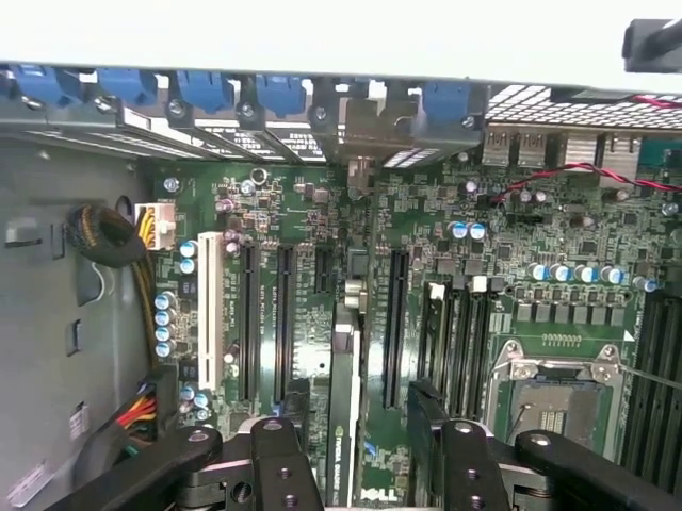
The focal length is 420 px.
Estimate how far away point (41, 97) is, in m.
0.109
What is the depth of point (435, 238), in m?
0.229
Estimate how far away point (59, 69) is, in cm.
10.4
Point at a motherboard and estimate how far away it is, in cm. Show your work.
Pixel: (493, 293)
Edges: (156, 335), (639, 330)
Size in pixels = √((639 − 156)² + (335 − 330)²) = 483 px
Real size ≈ 27.0 cm
Depth = focal length × real size ÷ size in pixels = 420 × 27.0 ÷ 483 = 23.5 cm
